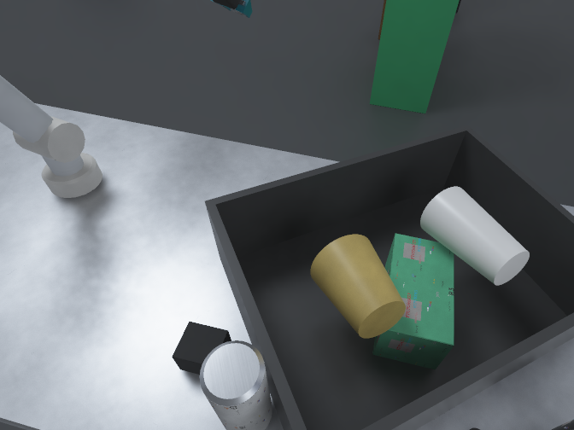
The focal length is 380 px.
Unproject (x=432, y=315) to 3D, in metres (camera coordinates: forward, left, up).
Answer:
(0.404, -0.159, -0.110)

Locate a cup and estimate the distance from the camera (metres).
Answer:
(358, 285), 0.372 metres

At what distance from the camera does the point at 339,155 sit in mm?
1725

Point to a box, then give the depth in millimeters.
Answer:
(424, 301), 415 millimeters

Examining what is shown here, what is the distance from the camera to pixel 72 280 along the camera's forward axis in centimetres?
53.8

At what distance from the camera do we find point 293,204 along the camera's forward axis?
515 millimetres

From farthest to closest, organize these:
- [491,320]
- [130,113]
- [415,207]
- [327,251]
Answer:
[130,113]
[415,207]
[491,320]
[327,251]

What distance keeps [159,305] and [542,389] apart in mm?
478

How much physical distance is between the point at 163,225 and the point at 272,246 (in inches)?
6.75

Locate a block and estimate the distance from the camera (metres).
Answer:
(197, 345), 0.430 metres

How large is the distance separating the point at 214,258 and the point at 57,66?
88.22 inches

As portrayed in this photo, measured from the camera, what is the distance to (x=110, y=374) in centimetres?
45.4

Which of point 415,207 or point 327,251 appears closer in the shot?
point 327,251

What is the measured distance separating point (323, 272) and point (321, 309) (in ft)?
0.363

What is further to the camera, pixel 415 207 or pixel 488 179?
pixel 415 207

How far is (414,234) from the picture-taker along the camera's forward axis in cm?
57.0

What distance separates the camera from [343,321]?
482 millimetres

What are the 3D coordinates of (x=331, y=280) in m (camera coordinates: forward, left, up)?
(0.392, -0.047, -0.068)

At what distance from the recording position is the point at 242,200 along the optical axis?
1.547ft

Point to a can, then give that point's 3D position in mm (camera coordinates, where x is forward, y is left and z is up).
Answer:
(237, 386), at (311, 38, -137)

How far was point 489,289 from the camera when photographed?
504mm
